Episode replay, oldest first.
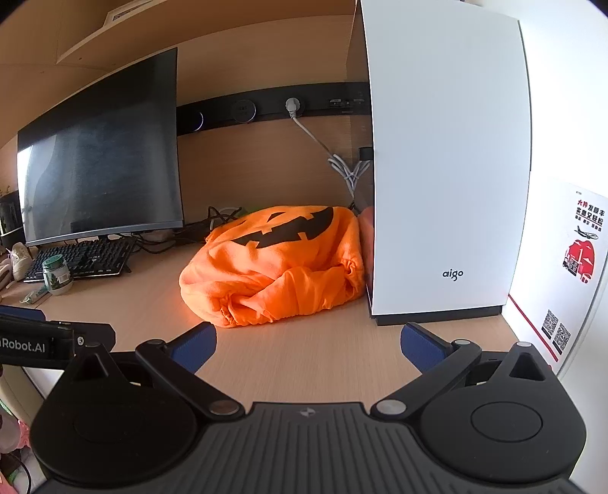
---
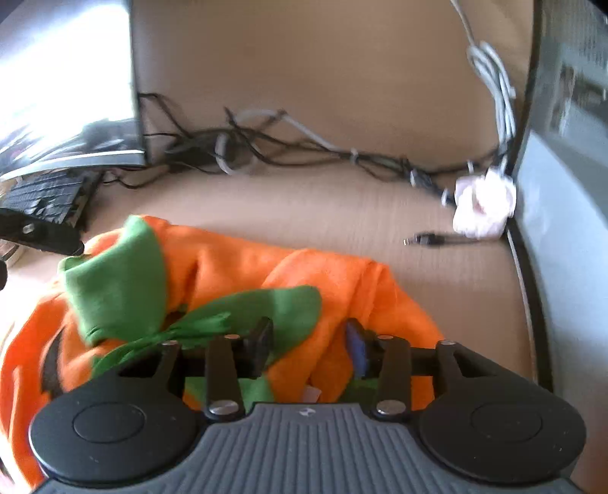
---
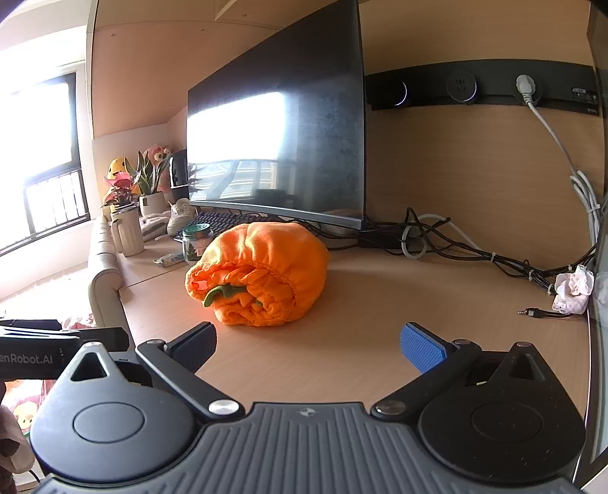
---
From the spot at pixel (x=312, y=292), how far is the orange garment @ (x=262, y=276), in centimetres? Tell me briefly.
Looks like 6.9 cm.

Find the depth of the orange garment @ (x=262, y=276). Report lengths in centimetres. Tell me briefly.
I'd estimate 35.5 cm.

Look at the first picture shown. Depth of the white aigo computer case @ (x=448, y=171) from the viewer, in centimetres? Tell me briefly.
The depth is 25.9 cm.

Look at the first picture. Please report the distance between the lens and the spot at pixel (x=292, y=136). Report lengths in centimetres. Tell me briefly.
The depth is 58.6 cm.

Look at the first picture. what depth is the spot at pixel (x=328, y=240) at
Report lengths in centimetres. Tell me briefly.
The camera is 43.9 cm from the spot at pixel (x=328, y=240).

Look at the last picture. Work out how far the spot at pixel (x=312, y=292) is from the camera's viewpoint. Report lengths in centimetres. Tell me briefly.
Roughly 37.6 cm.

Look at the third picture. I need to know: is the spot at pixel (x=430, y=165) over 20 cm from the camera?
Yes.

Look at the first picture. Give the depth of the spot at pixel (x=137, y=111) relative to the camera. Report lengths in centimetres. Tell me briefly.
It's roughly 45.3 cm from the lens.

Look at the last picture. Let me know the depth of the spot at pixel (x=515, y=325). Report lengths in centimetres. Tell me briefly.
Maybe 29.1 cm.

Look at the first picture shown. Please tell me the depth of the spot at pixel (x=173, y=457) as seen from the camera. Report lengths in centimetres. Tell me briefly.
Roughly 4.4 cm from the viewpoint.

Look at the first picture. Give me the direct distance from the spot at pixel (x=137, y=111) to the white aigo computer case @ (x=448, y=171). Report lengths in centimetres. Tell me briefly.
Close to 55.2 cm.

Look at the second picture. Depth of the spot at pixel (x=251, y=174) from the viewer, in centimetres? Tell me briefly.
It's 37.9 cm away.

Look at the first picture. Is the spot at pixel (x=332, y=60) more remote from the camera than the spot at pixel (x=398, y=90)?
Yes.

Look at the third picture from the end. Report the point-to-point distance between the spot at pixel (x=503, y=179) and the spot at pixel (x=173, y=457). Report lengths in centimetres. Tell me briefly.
It's about 35.0 cm.

